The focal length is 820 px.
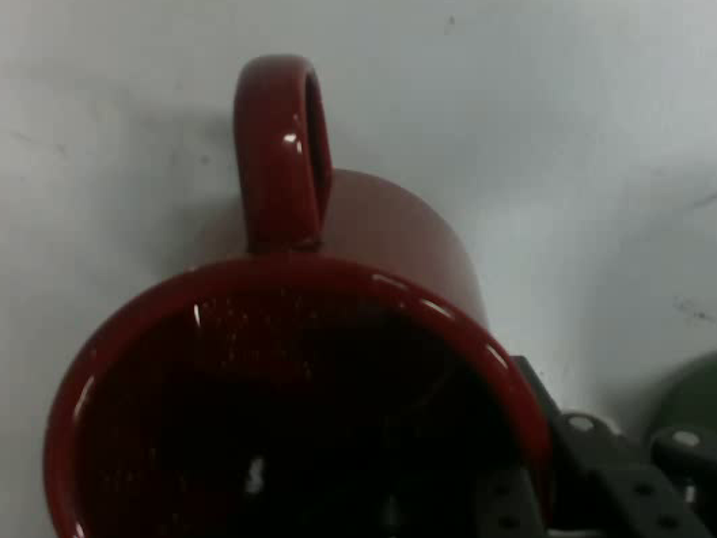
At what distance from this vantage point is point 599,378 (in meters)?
0.250

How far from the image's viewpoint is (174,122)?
0.238m

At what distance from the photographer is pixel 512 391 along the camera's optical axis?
13.4 centimetres

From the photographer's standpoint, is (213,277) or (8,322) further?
(8,322)

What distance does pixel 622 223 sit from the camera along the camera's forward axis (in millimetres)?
236

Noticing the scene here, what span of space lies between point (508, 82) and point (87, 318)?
14.6cm

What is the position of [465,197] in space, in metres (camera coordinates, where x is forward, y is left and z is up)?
(0.237, -0.031, 0.021)

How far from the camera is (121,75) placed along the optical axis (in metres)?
0.236

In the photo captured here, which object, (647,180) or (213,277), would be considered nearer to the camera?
(213,277)

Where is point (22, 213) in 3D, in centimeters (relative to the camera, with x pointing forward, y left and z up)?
(25.0, 10.2, 1.7)

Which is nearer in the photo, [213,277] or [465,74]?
[213,277]

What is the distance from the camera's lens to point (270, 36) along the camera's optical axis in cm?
22.9

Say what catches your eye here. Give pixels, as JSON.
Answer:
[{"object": "red mug", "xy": [289, 390]}]

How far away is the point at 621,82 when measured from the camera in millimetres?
225

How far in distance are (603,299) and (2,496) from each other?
206mm

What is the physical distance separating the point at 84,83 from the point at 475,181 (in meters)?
0.116

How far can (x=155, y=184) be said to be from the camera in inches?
9.60

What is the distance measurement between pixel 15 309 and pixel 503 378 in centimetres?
18.2
